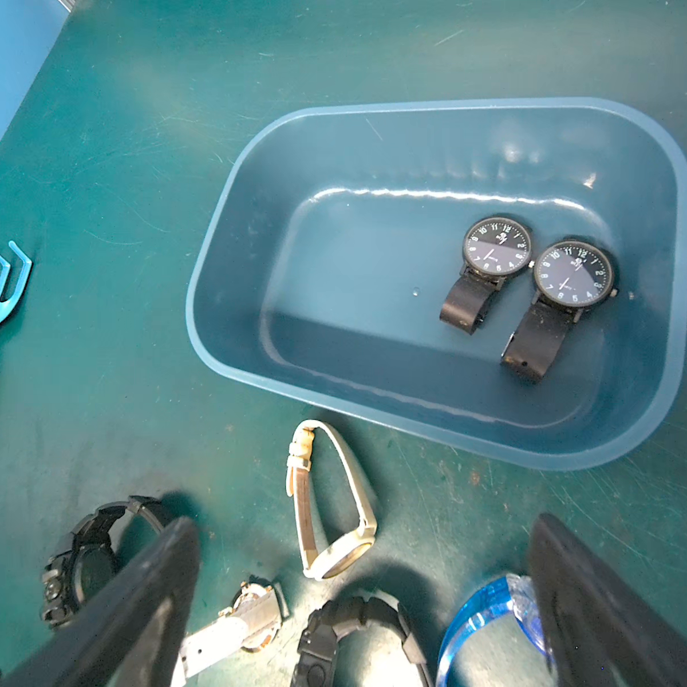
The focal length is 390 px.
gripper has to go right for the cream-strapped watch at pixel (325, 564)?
No
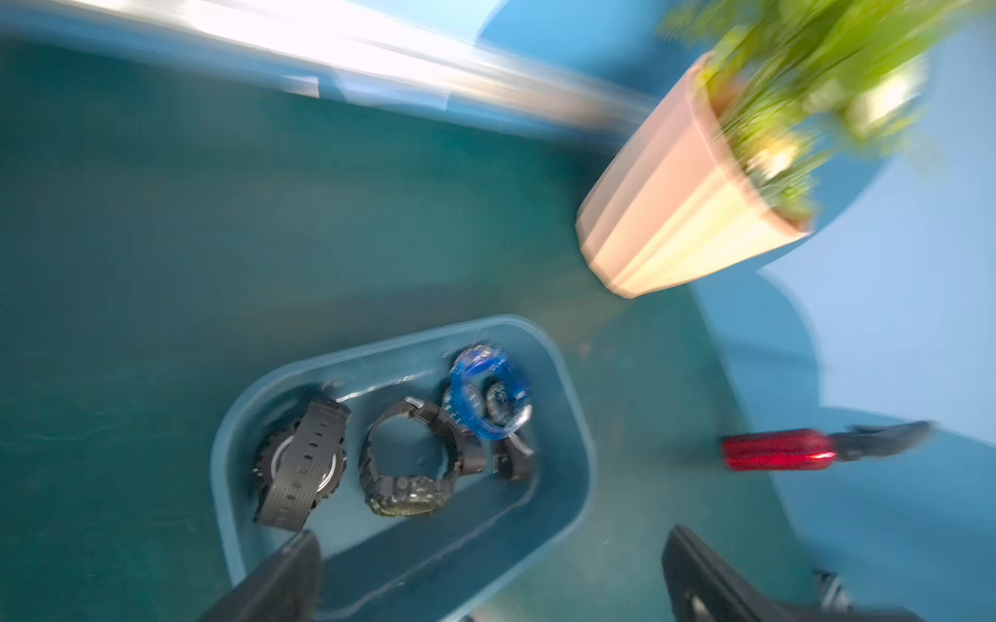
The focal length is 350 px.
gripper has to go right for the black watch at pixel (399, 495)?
No
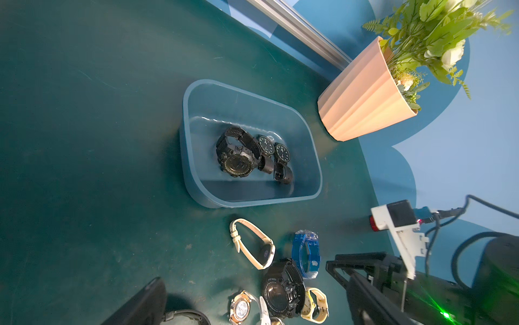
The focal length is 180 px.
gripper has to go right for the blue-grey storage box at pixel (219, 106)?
No
